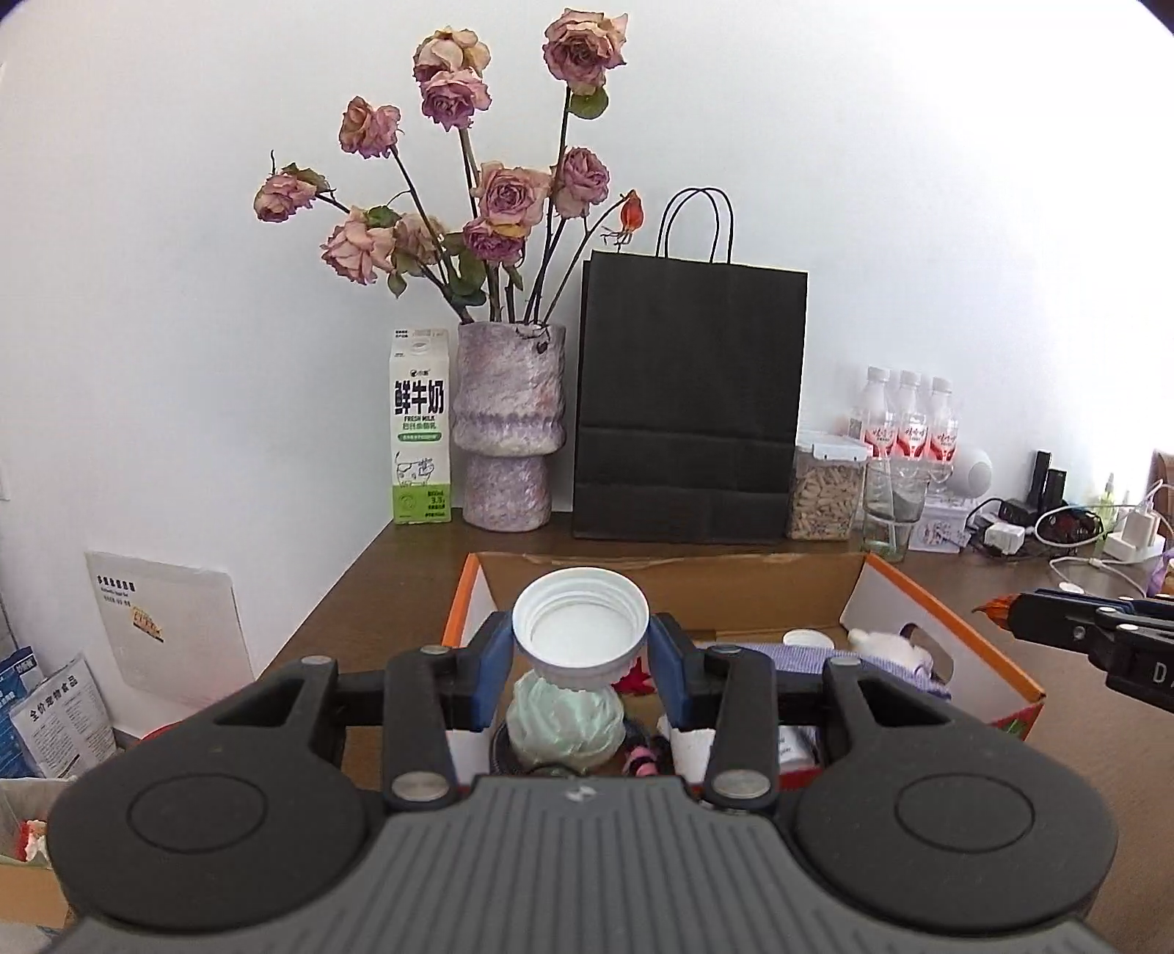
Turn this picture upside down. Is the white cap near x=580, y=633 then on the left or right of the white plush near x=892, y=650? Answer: right
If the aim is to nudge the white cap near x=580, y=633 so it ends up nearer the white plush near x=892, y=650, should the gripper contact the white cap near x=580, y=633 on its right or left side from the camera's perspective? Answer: left
